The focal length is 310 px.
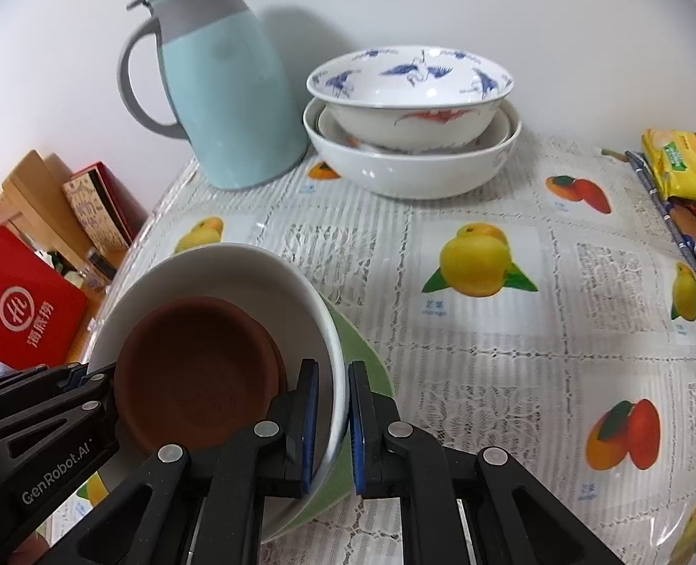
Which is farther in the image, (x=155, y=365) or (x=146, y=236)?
(x=146, y=236)

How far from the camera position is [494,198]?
250 millimetres

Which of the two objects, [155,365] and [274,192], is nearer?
[155,365]

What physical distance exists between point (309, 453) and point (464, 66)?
34.3 cm

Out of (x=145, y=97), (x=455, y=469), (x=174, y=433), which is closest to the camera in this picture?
(x=455, y=469)

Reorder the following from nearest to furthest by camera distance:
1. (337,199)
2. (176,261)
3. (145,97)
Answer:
(176,261) → (337,199) → (145,97)

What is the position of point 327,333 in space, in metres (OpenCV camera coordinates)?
(-0.006, 0.016, 0.097)

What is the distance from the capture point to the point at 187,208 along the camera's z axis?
31.1 centimetres

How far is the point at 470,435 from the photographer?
0.15m

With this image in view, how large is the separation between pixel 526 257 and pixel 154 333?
244 mm

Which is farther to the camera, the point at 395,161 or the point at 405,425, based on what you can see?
the point at 395,161

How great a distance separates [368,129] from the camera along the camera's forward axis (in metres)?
0.21

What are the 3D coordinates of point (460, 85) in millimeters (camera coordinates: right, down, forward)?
(118, -204, 259)

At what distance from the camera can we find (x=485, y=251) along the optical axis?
21.5 centimetres

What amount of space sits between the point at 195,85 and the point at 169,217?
15.7cm

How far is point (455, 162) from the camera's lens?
0.620ft

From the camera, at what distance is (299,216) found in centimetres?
27.1

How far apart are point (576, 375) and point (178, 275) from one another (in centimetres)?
24.2

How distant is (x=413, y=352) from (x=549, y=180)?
235mm

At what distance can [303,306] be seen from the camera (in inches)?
4.73

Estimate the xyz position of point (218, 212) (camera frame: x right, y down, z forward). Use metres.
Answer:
(-0.132, -0.073, 0.294)

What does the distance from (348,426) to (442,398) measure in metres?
0.10

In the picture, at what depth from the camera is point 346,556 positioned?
0.12 m
